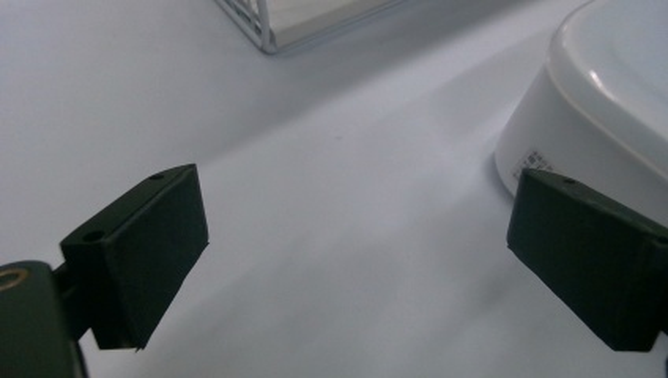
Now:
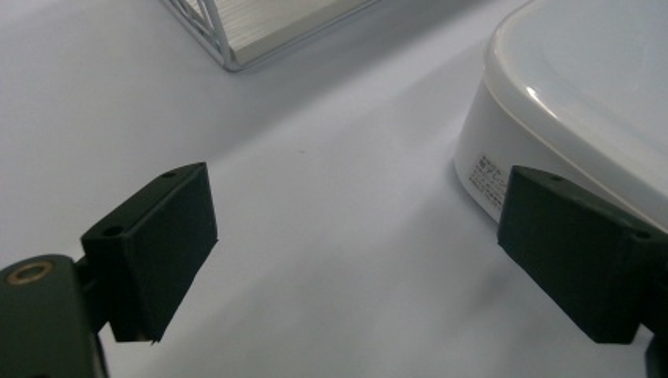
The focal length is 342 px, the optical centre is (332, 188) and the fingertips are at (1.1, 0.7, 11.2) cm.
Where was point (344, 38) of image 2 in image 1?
[386, 28]
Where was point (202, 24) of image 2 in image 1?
[242, 5]
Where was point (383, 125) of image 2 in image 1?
[423, 116]
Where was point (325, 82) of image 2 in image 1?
[365, 71]
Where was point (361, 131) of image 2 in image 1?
[400, 121]
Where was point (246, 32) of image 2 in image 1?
[288, 14]
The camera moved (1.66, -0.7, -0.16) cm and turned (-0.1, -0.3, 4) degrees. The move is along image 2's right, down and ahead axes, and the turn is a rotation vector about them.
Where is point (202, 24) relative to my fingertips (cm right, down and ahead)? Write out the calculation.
Same point in image 1: (242, 5)
Lens distortion: small
With the camera's turn undone = (242, 5) rotated by (0.1, 0.3, -4) degrees = (231, 11)
Parallax in x = 231 - 202 = 29 px
Pixels from centre = 231 - 332 = -101 px
Depth = (focal length · move right - pixels from centre · move ahead) / parallax = (342 · 1.66 - (-101) · (-0.16)) / 29 = (567.72 - 16.16) / 29 = 551.56 / 29 = 19.0 cm
Right of the camera = (x - centre x) · depth / focal length = (202 - 332) · 19.0 / 342 = -7.2 cm
Down from the camera = (y - centre y) · depth / focal length = (24 - 188) · 19.0 / 342 = -9.1 cm
From the fingertips = (right, down, depth) - fingertips = (-7.2, -9.1, 19.0) - (1.1, 0.7, 11.2) = (-8.3, -9.8, 7.8) cm
Between the fingers? no
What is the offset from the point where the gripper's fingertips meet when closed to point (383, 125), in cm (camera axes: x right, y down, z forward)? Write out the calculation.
Same point in image 1: (423, 116)
Lens distortion: small
With the camera's turn undone = (423, 116) rotated by (0.1, 0.3, -4) degrees = (420, 109)
Parallax in x = 420 - 383 = 37 px
Pixels from centre = 420 - 332 = 88 px
Depth = (focal length · move right - pixels from centre · move ahead) / parallax = (342 · 1.66 - 88 · (-0.16)) / 37 = (567.72 - (-14.08)) / 37 = 581.8 / 37 = 15.7 cm
Right of the camera = (x - centre x) · depth / focal length = (383 - 332) · 15.7 / 342 = 2.3 cm
Down from the camera = (y - centre y) · depth / focal length = (125 - 188) · 15.7 / 342 = -2.9 cm
From the fingertips = (right, down, depth) - fingertips = (2.3, -2.9, 15.7) - (1.1, 0.7, 11.2) = (1.2, -3.6, 4.5) cm
Between the fingers? no
